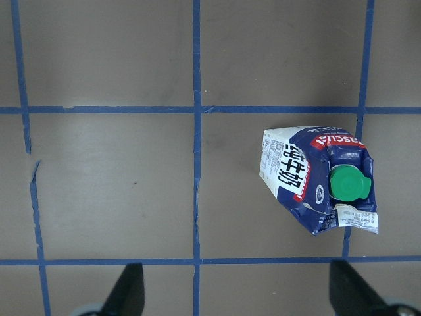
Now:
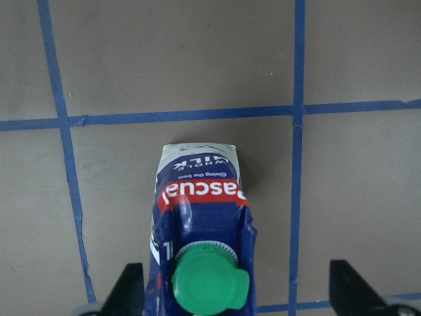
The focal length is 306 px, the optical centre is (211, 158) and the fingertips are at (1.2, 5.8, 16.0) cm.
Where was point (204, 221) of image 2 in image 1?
[344, 154]
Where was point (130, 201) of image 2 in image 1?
[236, 169]
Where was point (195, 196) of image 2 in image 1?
[337, 142]
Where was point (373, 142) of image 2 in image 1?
[412, 136]
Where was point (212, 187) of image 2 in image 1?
[344, 138]
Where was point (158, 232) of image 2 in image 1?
[319, 158]
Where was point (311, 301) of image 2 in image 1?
[359, 256]
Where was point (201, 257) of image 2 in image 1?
[345, 170]
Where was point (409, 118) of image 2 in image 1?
out of view
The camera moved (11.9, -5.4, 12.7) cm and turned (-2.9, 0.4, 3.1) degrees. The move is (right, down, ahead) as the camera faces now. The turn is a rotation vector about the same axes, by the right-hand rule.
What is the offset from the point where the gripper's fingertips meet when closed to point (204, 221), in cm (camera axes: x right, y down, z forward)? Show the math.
Match in image 1: (344, 154)
Lens distortion: small
With the camera's turn undone = (344, 154) rotated by (2.9, -0.4, -3.1) degrees = (341, 131)
Disparity in x = 341 - 204 = 137 px
Pixels from centre = 341 - 211 = 130 px
Depth = (focal length × move right - pixels from centre × move ahead) / disparity = (306 × 11.9 - 130 × 12.7) / 137 = (3641.4 - 1651) / 137 = 1990.4 / 137 = 14.5 cm
Right of the camera = (x - centre x) × depth / focal length = (204 - 211) × 14.5 / 306 = -0.3 cm
Down from the camera = (y - centre y) × depth / focal length = (221 - 158) × 14.5 / 306 = 3.0 cm
Offset = (right, down, depth) - fingertips = (-0.3, 3.0, 14.5) - (1.2, 5.8, 16.0) = (-1.5, -2.8, -1.5) cm
Between the fingers? no
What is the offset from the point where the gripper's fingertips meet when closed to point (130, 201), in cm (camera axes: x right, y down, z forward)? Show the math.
Match in image 1: (236, 169)
Lens distortion: small
With the camera's turn undone = (236, 169) rotated by (2.9, -0.4, -3.1) degrees = (234, 152)
Disparity in x = 234 - 130 = 104 px
Pixels from centre = 234 - 211 = 23 px
Depth = (focal length × move right - pixels from centre × move ahead) / disparity = (306 × 11.9 - 23 × 12.7) / 104 = (3641.4 - 292.1) / 104 = 3349.3 / 104 = 32.2 cm
Right of the camera = (x - centre x) × depth / focal length = (130 - 211) × 32.2 / 306 = -8.5 cm
Down from the camera = (y - centre y) × depth / focal length = (201 - 158) × 32.2 / 306 = 4.5 cm
Offset = (right, down, depth) - fingertips = (-8.5, 4.5, 32.2) - (1.2, 5.8, 16.0) = (-9.7, -1.3, 16.2) cm
Between the fingers? no
